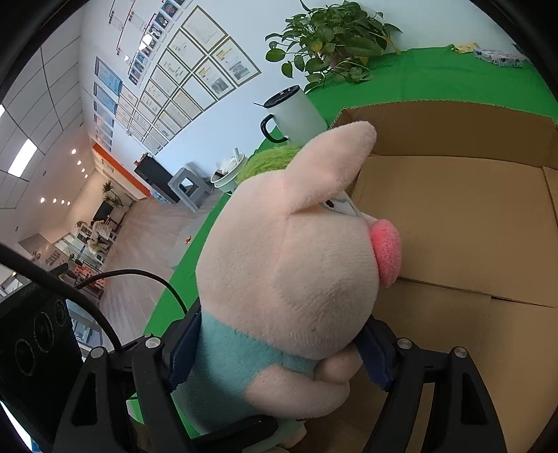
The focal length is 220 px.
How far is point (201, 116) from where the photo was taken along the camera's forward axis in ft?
5.670

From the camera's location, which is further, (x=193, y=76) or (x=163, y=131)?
(x=163, y=131)

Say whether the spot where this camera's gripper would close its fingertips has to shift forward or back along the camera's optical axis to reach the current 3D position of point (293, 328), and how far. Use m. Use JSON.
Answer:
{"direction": "back", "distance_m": 0.056}

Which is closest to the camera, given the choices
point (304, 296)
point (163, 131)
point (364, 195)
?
point (304, 296)

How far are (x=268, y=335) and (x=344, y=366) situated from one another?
0.138 ft

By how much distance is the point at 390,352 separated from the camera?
0.070 meters

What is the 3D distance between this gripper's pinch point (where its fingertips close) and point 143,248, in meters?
3.247

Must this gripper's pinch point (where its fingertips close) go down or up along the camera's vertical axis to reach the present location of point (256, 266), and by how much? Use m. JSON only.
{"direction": "up", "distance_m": 0.026}

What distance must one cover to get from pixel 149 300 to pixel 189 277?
1917 mm

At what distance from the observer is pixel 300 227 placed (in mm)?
81

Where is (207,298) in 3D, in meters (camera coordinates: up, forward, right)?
(-0.025, 0.086, -0.030)

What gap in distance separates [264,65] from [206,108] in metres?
0.811

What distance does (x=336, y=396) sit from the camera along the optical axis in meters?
0.078

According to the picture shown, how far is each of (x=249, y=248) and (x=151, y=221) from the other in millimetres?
3779

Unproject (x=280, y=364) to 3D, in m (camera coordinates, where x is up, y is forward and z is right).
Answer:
(-0.051, 0.078, 0.000)

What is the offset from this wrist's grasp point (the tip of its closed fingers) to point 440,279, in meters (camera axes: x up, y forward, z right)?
(0.003, 0.009, 0.131)

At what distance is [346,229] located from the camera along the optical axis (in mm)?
83

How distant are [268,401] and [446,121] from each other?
0.300 m

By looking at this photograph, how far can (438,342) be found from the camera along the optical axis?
11.4cm

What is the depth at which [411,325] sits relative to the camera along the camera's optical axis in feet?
0.444

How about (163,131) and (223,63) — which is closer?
(223,63)

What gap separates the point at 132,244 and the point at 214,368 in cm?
409.9

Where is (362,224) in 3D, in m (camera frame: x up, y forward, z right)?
(0.006, 0.089, 0.036)

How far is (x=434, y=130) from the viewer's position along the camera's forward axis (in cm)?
18.4

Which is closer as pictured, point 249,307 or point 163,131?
point 249,307

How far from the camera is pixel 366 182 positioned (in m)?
0.245

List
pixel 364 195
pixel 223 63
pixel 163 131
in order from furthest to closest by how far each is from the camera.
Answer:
pixel 163 131
pixel 223 63
pixel 364 195
